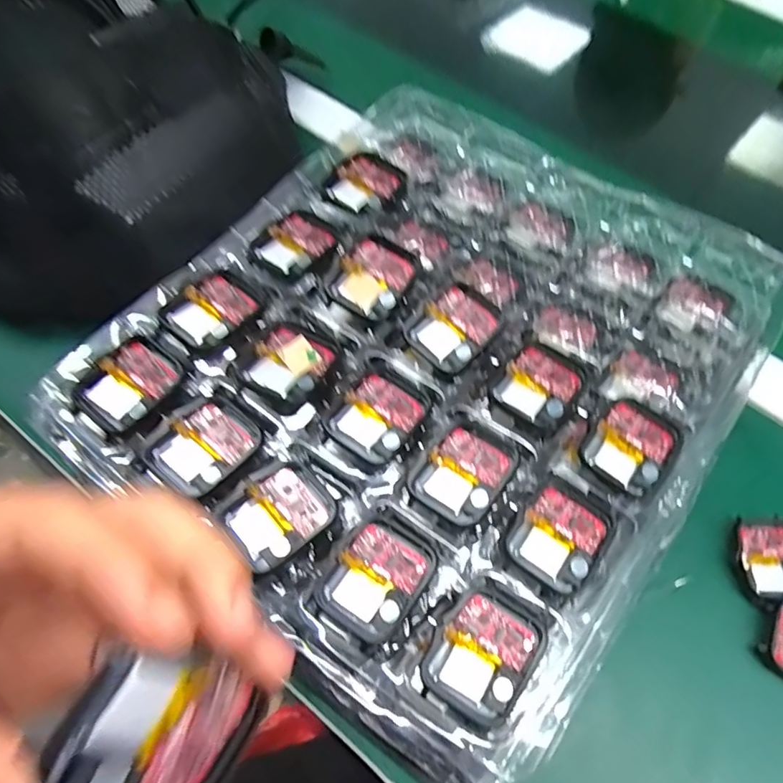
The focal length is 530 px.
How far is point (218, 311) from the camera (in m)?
0.248
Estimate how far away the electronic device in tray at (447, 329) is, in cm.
25.3
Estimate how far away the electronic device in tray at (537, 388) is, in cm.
24.4
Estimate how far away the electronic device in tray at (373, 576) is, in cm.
20.8
